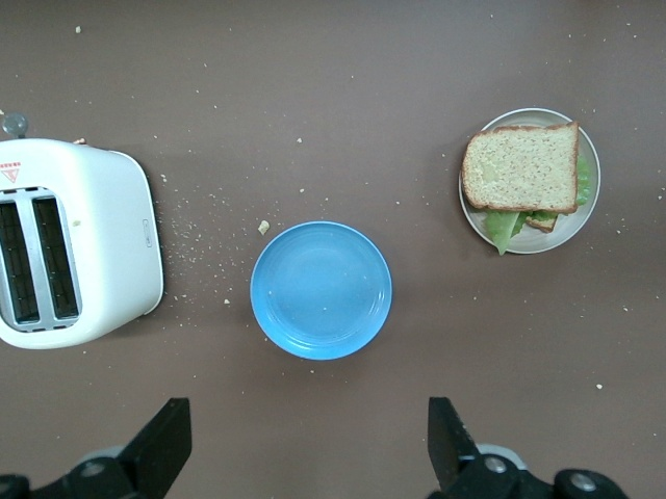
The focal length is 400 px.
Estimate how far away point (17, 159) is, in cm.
40.1
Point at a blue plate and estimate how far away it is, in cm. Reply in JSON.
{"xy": [319, 286], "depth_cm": 58.4}
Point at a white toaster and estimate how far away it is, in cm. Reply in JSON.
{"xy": [81, 260], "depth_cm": 41.4}
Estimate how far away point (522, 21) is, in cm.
55.2
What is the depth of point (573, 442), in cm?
62.8
